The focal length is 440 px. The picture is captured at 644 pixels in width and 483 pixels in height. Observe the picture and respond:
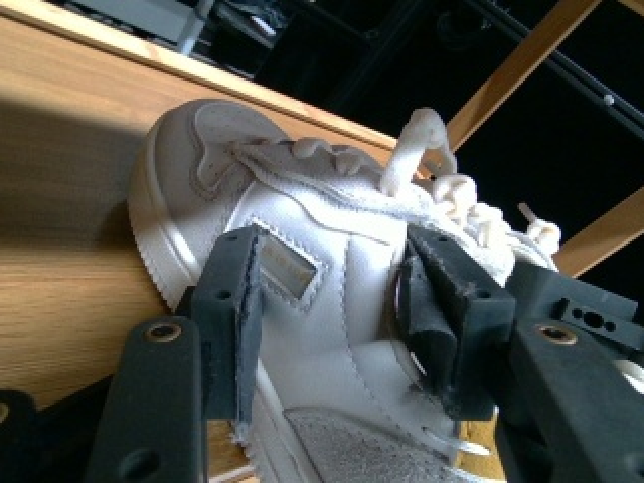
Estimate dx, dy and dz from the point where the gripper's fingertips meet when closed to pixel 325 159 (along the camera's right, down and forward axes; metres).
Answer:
(-0.001, -0.032, 0.017)

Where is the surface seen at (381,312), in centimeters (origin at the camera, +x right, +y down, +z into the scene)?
(1.2, 1.5, 9.4)

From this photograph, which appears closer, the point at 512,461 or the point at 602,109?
the point at 512,461

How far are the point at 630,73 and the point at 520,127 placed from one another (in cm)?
24.2

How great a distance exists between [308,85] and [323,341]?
5.313ft

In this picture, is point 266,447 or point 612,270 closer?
point 266,447

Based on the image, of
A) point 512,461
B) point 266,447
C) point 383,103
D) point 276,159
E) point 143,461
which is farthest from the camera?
point 383,103

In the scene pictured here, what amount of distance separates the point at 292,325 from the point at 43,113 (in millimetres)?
137

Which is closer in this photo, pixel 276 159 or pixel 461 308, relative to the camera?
pixel 461 308

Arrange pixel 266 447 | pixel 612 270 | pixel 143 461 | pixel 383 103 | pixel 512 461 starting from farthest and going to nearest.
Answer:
pixel 383 103
pixel 612 270
pixel 266 447
pixel 512 461
pixel 143 461

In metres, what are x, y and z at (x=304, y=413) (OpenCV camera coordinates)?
(-0.004, 0.035, 0.089)

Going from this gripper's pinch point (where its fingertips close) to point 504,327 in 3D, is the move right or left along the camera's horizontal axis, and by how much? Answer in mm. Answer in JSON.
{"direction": "right", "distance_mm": 29}

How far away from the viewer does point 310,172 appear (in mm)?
120

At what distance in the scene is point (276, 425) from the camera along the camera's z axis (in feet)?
0.295

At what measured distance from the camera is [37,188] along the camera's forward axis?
0.136 m

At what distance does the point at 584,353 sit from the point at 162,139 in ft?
0.416

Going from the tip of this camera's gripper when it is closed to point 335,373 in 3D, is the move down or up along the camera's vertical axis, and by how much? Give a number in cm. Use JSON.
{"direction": "down", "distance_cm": 2.0}

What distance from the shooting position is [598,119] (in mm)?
1045

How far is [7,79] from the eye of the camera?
159 mm

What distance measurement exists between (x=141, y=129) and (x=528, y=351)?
0.593ft

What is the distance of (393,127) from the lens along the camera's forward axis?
1507 millimetres

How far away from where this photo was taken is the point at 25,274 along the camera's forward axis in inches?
4.52

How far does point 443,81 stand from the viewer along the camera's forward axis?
4.614 feet

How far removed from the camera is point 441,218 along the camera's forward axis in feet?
0.398

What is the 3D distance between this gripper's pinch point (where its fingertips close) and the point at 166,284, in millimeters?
46

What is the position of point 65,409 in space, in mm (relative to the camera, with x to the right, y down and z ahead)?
(-38, 25, 63)

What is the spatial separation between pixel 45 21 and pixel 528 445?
24.6 centimetres
